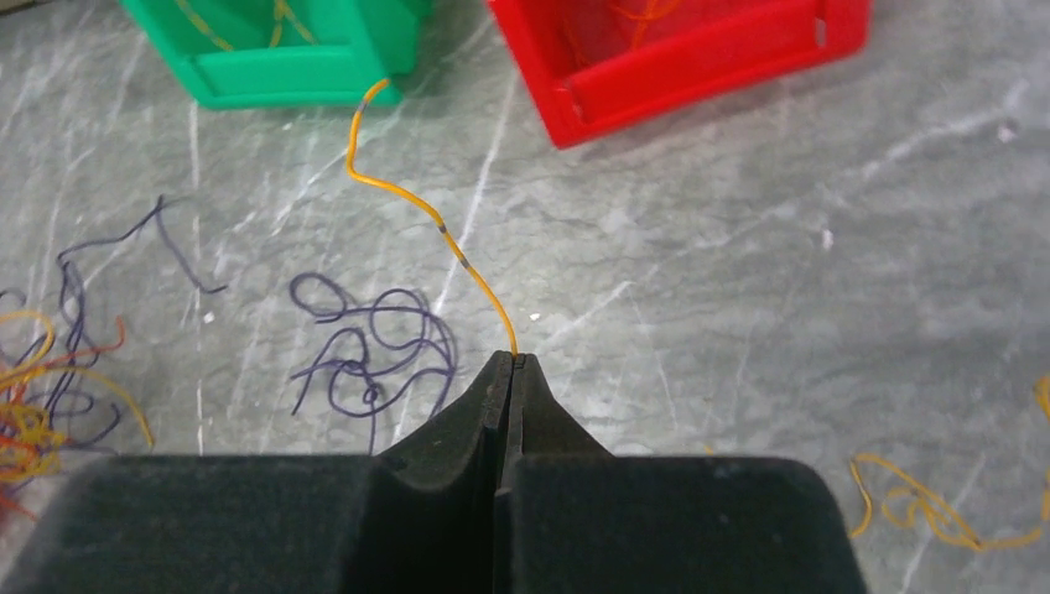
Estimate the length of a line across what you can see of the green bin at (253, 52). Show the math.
Actual size ≈ 12.2 cm
Edge pixels: (161, 54), (415, 54)
Apparent size = 415 - 161 = 254 px
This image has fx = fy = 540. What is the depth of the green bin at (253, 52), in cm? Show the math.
Depth = focal length * actual size / apparent size = 540 * 12.2 / 254 = 25.9 cm
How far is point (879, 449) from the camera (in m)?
0.213
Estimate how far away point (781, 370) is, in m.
0.224
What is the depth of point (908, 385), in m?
0.210
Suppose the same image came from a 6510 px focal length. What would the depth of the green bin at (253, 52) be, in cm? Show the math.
Depth = focal length * actual size / apparent size = 6510 * 12.2 / 254 = 312.7 cm
